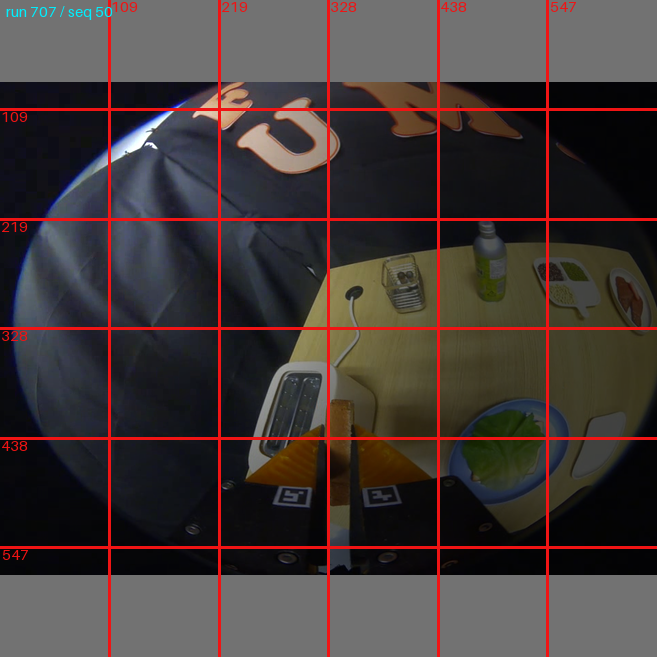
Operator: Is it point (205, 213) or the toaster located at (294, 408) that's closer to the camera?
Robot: the toaster located at (294, 408)
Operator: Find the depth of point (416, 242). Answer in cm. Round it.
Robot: 70 cm
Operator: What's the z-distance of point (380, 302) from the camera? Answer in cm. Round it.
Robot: 55 cm
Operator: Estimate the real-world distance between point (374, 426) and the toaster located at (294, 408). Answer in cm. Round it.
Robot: 17 cm
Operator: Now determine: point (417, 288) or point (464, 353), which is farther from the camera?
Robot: point (417, 288)
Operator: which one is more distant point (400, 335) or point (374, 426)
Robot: point (400, 335)
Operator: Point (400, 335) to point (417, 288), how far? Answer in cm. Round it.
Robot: 12 cm
